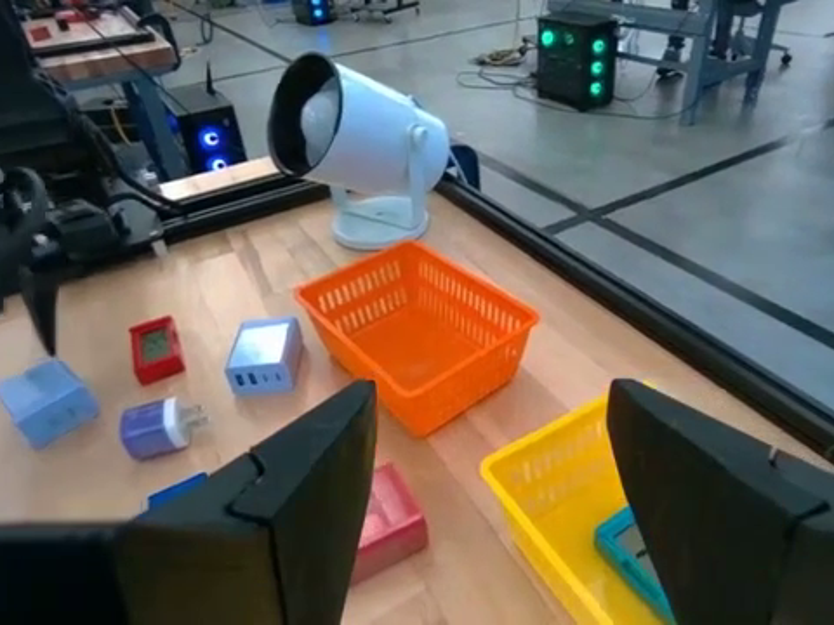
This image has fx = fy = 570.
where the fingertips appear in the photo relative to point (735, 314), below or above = below
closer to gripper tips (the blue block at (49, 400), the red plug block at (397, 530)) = red plug block
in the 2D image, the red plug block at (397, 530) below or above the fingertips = below
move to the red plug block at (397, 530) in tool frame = left 3.6 cm / down 15.4 cm / forward 13.6 cm
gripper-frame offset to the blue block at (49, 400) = left 28.5 cm / down 13.9 cm / forward 24.3 cm
